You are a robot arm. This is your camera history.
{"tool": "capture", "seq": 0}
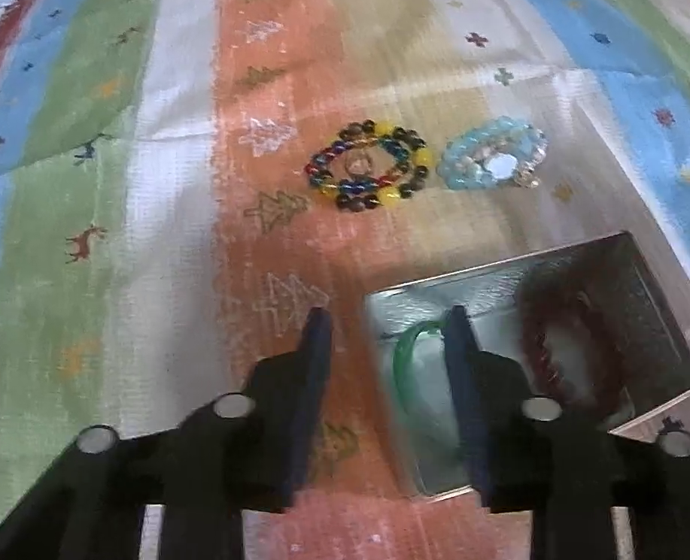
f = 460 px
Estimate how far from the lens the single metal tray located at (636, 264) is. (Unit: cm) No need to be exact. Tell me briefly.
It's 20 cm away.
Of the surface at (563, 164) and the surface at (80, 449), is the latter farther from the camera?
nope
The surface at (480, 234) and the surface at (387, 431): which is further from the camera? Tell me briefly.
The surface at (480, 234) is further away.
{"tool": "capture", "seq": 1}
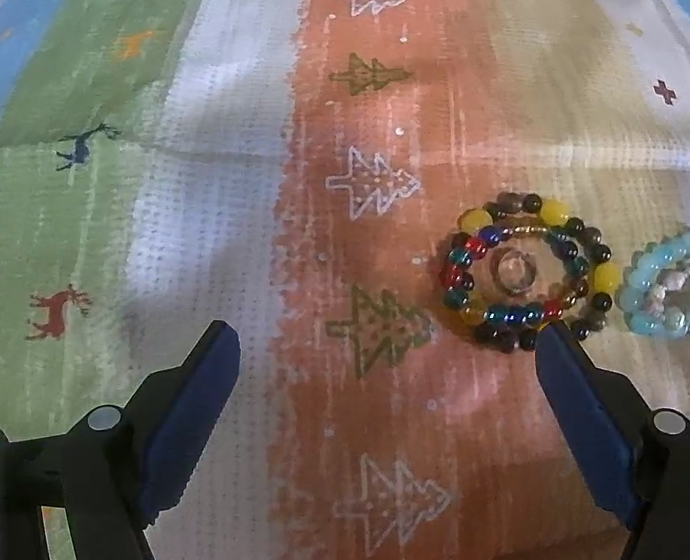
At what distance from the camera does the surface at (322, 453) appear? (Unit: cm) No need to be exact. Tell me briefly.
Around 16 cm.
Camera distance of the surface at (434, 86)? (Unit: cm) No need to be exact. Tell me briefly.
Maybe 22 cm.
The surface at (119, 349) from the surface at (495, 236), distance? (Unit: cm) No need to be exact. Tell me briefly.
It comes to 16 cm.
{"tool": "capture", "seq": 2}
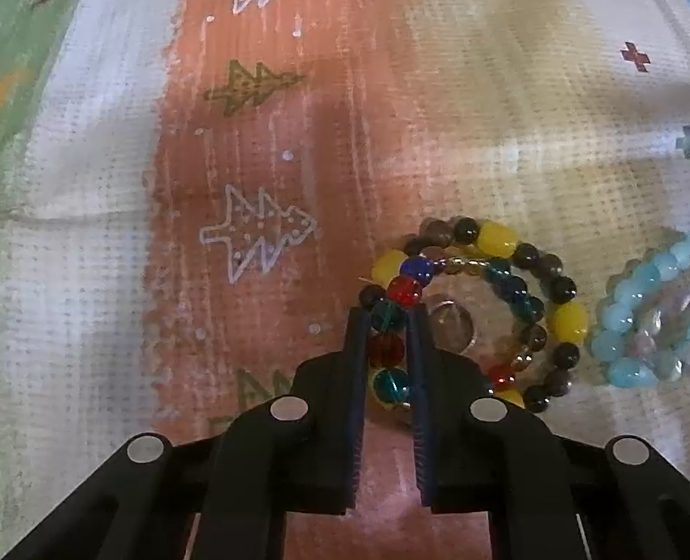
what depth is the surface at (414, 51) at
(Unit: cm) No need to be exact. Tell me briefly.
About 18 cm from the camera.
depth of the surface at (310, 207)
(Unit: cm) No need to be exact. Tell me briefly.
I'd estimate 16 cm.
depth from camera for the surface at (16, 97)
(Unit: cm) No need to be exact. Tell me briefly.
The camera is 17 cm from the surface at (16, 97).
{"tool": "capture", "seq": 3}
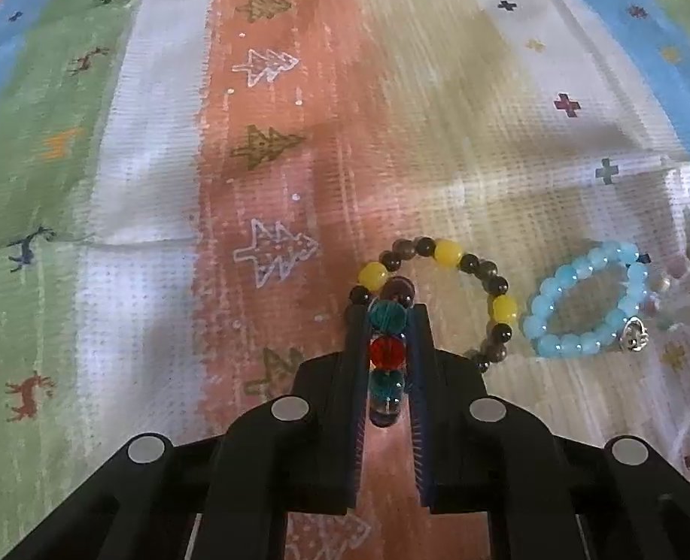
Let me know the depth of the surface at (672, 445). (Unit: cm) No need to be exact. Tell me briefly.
Looks like 18 cm.
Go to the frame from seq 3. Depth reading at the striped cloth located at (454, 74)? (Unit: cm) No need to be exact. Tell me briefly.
The camera is 27 cm from the striped cloth located at (454, 74).
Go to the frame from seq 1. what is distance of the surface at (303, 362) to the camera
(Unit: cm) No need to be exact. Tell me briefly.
It's 17 cm away.
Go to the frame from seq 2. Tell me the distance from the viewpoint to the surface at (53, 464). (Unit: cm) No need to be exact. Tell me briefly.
The camera is 13 cm from the surface at (53, 464).
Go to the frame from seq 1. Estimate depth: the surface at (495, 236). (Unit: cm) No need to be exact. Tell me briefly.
19 cm or so.
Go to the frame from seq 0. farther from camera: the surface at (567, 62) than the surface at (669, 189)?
yep
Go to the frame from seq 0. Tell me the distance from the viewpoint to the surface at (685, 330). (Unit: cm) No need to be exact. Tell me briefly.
It's about 22 cm away.
